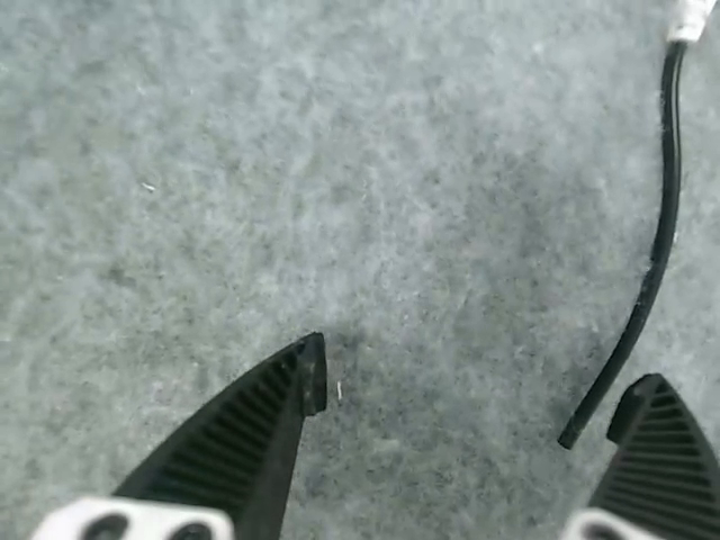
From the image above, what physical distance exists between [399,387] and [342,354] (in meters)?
0.019

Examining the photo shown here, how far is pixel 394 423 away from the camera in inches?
5.44

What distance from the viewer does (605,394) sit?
0.512ft

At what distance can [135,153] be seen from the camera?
0.118 metres

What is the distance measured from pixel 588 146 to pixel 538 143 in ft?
0.055

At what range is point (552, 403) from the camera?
0.151 m

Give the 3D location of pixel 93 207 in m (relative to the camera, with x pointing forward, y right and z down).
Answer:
(0.116, -0.063, -0.014)

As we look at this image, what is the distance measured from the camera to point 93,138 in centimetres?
11.5

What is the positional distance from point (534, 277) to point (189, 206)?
0.096m

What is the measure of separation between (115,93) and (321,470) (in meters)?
0.104

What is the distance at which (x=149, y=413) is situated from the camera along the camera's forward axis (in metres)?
0.122

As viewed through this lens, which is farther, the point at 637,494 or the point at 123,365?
the point at 123,365

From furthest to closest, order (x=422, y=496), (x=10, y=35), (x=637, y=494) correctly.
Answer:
1. (x=422, y=496)
2. (x=10, y=35)
3. (x=637, y=494)

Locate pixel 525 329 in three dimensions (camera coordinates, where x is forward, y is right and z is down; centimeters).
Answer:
(14.7, 4.5, 1.7)

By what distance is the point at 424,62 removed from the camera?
13.3cm

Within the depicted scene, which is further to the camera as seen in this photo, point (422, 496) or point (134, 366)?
point (422, 496)

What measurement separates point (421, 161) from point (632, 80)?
0.071m

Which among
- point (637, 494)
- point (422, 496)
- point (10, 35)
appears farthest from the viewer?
point (422, 496)

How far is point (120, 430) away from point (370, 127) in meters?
0.096

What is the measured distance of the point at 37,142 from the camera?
112 mm

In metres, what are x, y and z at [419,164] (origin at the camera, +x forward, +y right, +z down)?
(0.135, 0.013, -0.028)

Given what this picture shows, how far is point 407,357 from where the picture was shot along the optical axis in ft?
0.454

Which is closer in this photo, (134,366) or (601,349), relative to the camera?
(134,366)
